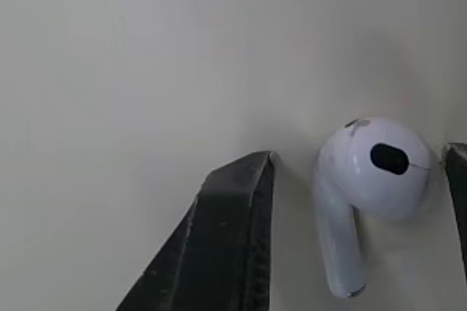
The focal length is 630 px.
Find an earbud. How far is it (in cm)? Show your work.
Pixel: (374, 164)
Edges: (321, 248), (404, 127)
Size in pixels = √((404 - 321)² + (248 - 127)²) = 147 px
True size ≈ 2.4 cm
Distance from the camera = focal length × true size / size in pixels = 630 × 2.4 / 147 = 10.3 cm
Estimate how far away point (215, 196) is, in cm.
7.7
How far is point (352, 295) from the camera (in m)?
0.102
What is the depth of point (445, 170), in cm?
9.8
